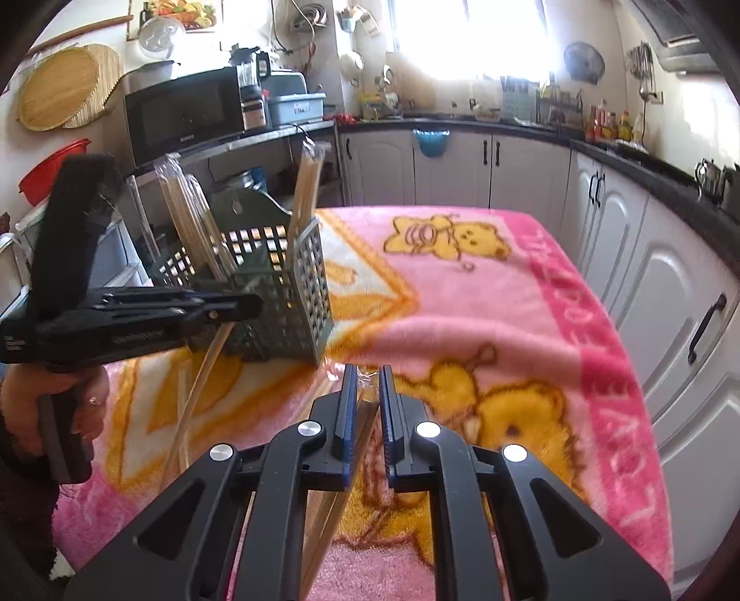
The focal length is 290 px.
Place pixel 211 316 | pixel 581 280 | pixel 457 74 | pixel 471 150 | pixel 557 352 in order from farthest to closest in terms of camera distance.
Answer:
pixel 457 74 > pixel 471 150 > pixel 581 280 > pixel 557 352 > pixel 211 316

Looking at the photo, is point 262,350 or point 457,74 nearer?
point 262,350

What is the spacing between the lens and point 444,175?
133.8 centimetres

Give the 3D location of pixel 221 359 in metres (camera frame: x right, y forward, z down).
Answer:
(-0.162, 0.283, 0.062)

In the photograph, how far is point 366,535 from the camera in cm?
14.1

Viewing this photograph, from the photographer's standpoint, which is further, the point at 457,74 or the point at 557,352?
the point at 457,74

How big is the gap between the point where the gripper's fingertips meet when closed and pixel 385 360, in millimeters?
139

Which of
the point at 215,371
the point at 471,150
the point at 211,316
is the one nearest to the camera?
the point at 211,316

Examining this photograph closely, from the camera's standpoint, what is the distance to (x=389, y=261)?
1.354ft

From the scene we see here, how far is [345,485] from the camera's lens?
6.6cm

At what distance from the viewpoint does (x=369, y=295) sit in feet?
1.154

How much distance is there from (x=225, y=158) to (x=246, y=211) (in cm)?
130.4

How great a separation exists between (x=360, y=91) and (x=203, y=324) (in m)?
2.146

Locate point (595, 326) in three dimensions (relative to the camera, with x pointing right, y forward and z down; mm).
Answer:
(271, 257, 26)

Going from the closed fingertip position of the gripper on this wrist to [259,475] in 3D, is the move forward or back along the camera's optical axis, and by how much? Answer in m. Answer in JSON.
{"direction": "back", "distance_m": 0.067}

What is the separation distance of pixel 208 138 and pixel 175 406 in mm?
843

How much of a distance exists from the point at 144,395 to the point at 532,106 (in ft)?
6.976

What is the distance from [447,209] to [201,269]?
1.642 ft

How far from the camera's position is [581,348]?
224mm

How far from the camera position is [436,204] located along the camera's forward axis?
146.3 cm

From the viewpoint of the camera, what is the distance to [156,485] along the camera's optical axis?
159 mm

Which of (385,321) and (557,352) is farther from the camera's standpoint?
(385,321)

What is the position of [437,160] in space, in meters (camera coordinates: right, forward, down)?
(0.365, 1.303, -0.743)

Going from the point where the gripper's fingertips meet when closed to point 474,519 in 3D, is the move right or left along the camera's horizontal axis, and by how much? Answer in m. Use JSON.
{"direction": "right", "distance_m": 0.022}

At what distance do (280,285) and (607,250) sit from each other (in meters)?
0.940

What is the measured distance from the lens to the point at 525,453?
0.209 feet

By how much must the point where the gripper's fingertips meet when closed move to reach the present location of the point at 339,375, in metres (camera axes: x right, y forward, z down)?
(-0.026, 0.127, 0.029)
